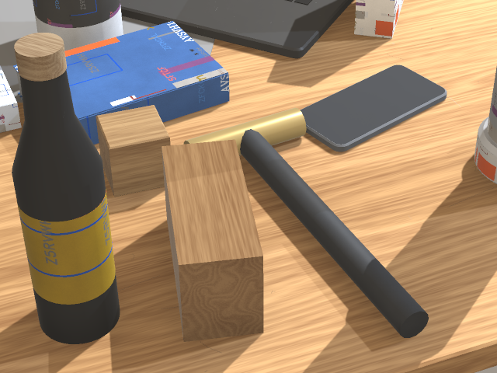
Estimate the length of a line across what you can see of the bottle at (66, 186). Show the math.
Real span: about 5.9 cm
Edges: (15, 195), (104, 180)
Apparent span = sqrt((104 - 15)^2 + (195 - 180)^2) = 90 px
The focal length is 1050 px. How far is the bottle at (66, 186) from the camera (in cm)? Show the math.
Depth = focal length * real span / apparent span = 1050 * 5.9 / 90 = 68.8 cm
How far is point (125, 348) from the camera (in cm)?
75.8
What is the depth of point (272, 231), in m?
0.86
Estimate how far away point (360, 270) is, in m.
0.79
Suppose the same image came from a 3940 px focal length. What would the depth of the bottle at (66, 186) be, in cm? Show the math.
Depth = focal length * real span / apparent span = 3940 * 5.9 / 90 = 258.3 cm
